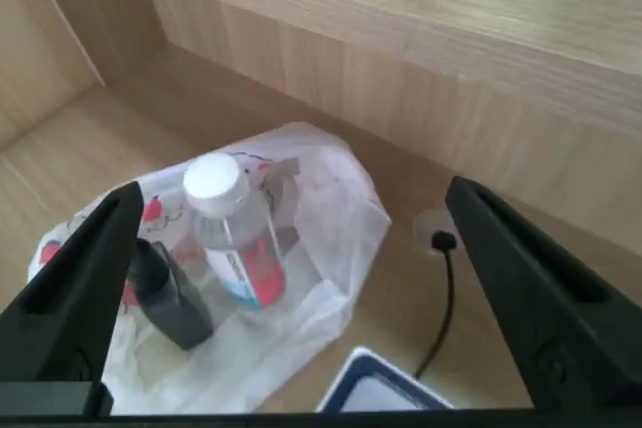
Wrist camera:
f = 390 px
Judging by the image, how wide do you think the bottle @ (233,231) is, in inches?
Around 2.1 in, I'd say.
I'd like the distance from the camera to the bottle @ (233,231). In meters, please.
Around 0.264 m.
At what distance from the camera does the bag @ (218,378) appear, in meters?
I'd say 0.340 m.
